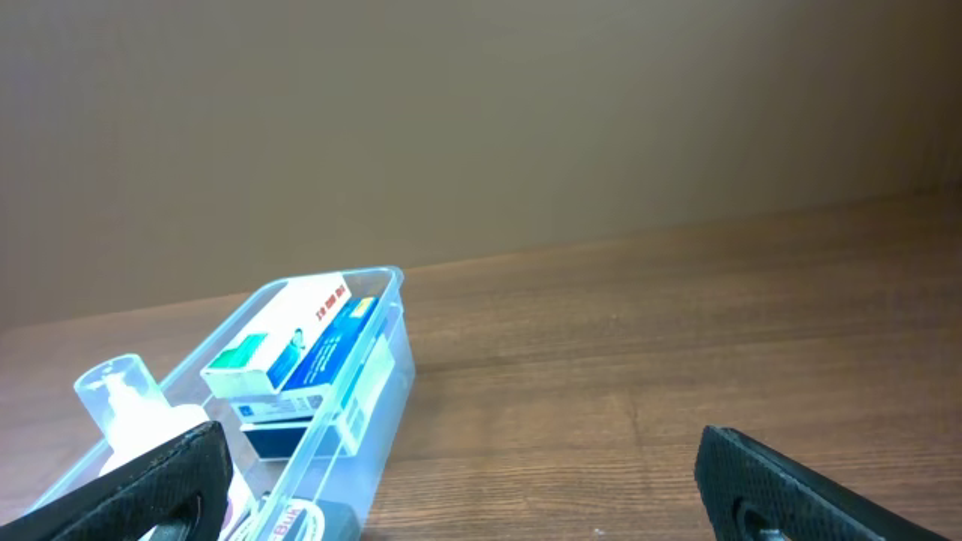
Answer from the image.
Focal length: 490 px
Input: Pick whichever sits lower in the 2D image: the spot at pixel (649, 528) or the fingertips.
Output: The spot at pixel (649, 528)
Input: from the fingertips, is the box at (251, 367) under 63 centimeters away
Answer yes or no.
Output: Yes
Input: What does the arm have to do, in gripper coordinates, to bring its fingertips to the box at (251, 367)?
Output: Left 14.2 centimeters, down 11.2 centimeters, forward 17.9 centimeters
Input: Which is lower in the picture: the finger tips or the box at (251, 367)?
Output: The finger tips
